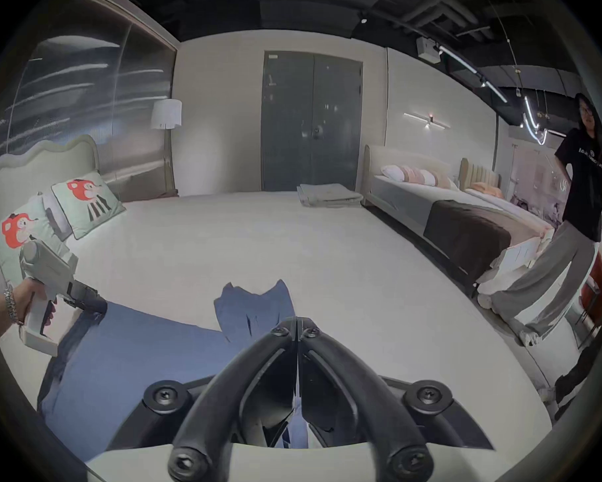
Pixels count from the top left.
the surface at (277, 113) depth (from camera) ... 2.18 m.
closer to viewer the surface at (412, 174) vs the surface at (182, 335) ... The surface at (182, 335).
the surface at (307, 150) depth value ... 2.47 m.
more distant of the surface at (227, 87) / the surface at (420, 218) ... The surface at (227, 87).
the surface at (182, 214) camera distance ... 0.75 m.
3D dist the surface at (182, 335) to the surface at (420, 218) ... 1.86 m.
